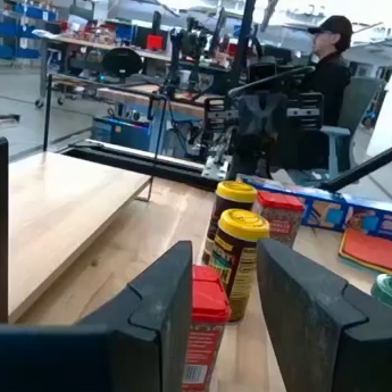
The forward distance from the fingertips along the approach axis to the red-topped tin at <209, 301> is 5 inches.
